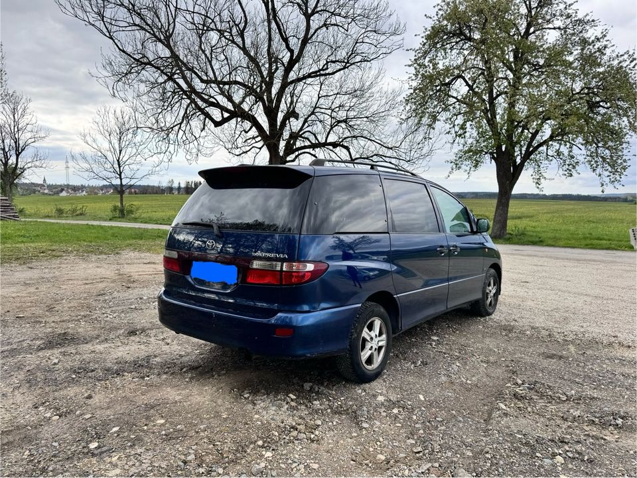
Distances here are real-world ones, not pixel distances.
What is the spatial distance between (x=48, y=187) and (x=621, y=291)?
9247 centimetres

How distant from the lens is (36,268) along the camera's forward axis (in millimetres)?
8125

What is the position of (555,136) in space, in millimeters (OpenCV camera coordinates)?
(10368, -4495, 17812)

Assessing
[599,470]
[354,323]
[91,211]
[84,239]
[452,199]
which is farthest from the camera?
[91,211]

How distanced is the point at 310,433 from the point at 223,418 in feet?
1.98

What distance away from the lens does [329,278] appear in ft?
9.74

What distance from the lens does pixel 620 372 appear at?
3693 mm

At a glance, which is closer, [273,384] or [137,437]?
[137,437]

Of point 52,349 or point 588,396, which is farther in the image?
point 52,349

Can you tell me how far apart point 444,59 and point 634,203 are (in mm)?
43471

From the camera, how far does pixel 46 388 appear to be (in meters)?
3.17

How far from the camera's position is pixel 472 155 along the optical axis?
747 inches

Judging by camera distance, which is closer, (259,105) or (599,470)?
(599,470)

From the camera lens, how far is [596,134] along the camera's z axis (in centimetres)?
1748

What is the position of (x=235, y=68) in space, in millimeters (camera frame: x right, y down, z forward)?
(-3156, -6463, 15445)

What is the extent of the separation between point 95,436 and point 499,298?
19.3 ft

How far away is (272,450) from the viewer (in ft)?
7.97

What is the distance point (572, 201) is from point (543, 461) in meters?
69.6

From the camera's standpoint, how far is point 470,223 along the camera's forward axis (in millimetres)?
5242

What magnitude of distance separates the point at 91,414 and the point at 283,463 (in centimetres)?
144

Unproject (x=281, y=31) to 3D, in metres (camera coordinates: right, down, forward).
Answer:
(-1.51, -8.37, 16.42)

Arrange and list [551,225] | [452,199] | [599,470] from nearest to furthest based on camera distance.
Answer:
1. [599,470]
2. [452,199]
3. [551,225]

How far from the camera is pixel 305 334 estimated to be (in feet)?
9.35
